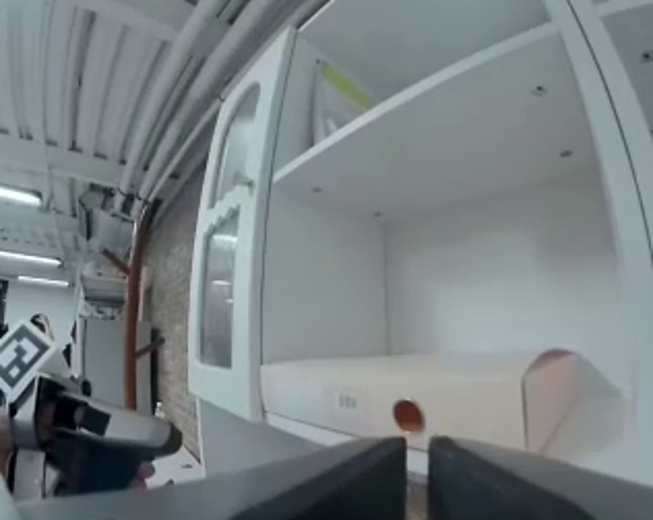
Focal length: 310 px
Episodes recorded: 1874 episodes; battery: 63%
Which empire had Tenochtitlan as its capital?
The Aztec Empire
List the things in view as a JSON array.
["white cabinet", "open cabinet door with glass panes", "shelf", "pale box with a round hole", "gripper jaws", "black and white square marker", "ceiling pipes", "ceiling lights", "brick wall"]
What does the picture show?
A gripper is in front of an open white cabinet with a pale box inside, in a room with pipes along the ceiling and a brick wall.
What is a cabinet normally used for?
Storing things
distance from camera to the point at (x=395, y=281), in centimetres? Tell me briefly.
It's roughly 53.9 cm from the lens.
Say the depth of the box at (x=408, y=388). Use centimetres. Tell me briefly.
Its depth is about 20.4 cm.
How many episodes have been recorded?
1874 episodes
